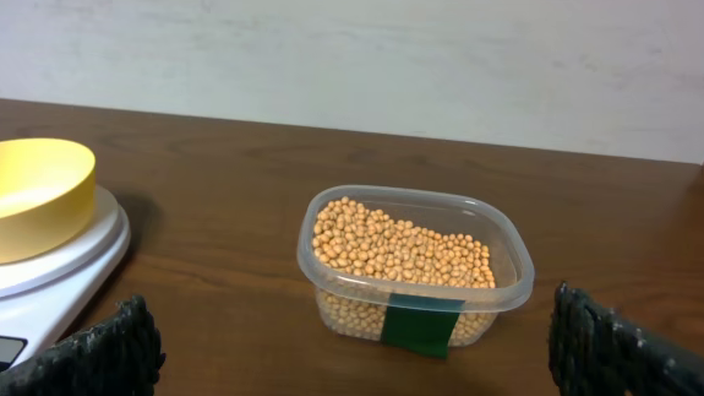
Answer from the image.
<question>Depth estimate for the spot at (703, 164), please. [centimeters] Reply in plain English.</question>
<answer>The spot at (703, 164) has a depth from the camera of 64.8 centimeters.</answer>
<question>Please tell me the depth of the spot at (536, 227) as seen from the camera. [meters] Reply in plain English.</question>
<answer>The spot at (536, 227) appears at a camera distance of 0.446 meters.</answer>
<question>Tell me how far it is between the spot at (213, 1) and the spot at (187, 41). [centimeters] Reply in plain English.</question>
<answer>The actual distance between the spot at (213, 1) and the spot at (187, 41) is close to 6.7 centimeters.</answer>
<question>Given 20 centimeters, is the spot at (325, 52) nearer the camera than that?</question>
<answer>no</answer>
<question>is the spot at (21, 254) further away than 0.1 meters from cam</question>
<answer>yes</answer>
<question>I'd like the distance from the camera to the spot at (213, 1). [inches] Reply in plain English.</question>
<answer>The spot at (213, 1) has a depth from the camera of 20.6 inches.</answer>
